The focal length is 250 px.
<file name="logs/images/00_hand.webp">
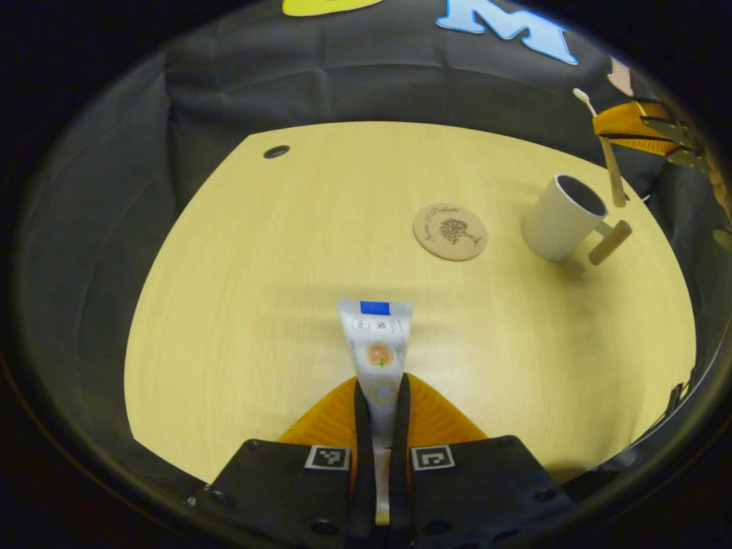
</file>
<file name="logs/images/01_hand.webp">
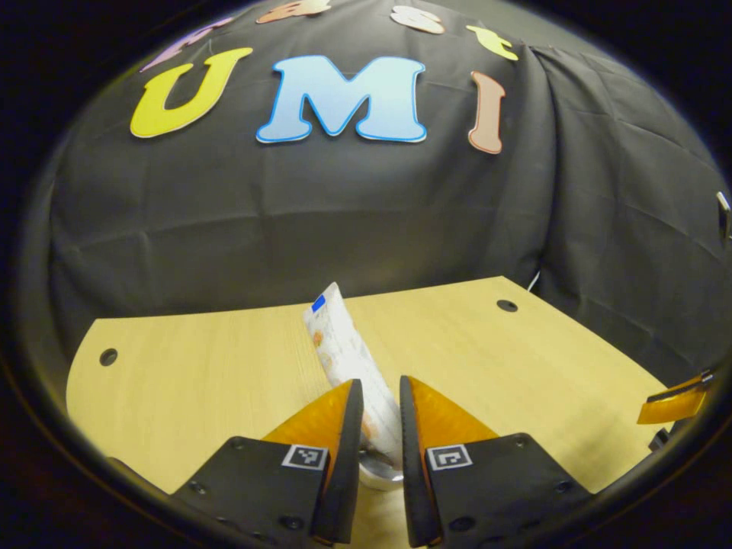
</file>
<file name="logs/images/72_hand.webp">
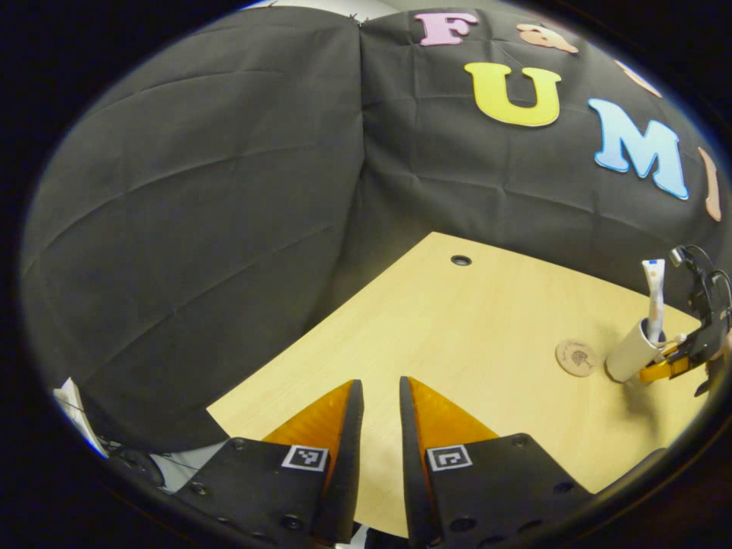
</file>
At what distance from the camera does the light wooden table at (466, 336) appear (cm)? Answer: 36.9
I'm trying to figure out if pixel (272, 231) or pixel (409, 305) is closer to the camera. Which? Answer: pixel (409, 305)
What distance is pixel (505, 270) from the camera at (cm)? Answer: 55.0
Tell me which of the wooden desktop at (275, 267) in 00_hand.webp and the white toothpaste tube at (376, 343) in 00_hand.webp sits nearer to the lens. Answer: white toothpaste tube
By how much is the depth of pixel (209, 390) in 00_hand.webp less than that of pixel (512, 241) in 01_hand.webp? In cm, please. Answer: 62.6
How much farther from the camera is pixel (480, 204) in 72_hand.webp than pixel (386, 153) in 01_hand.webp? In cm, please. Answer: 20.0
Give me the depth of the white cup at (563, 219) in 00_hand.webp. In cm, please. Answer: 20.4
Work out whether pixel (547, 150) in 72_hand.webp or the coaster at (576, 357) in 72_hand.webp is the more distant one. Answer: pixel (547, 150) in 72_hand.webp
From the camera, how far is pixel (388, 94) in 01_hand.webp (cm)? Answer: 48.5
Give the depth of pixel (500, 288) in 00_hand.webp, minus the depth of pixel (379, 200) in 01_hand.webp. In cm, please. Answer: -34.8
